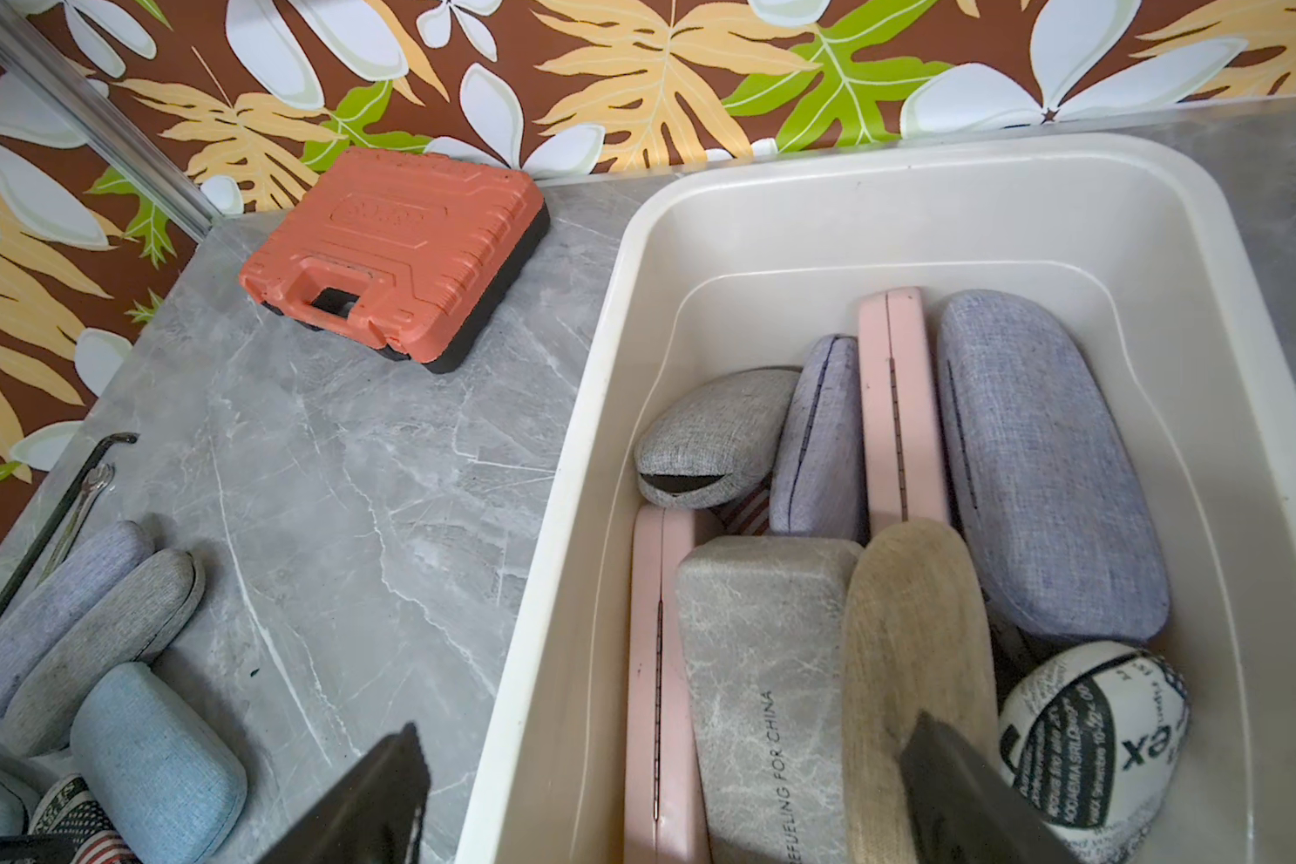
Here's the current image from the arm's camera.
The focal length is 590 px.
Vertical direction of the pink case located at (897, 377) from the grey felt case located at (1065, 551) in the frame: up
To be in the horizontal centre of the wrist-camera image, the pink case located at (897, 377) would need to be nudged to the left.
the way the grey felt case located at (1065, 551) has to move sideways to be horizontally centred in the shot: left.
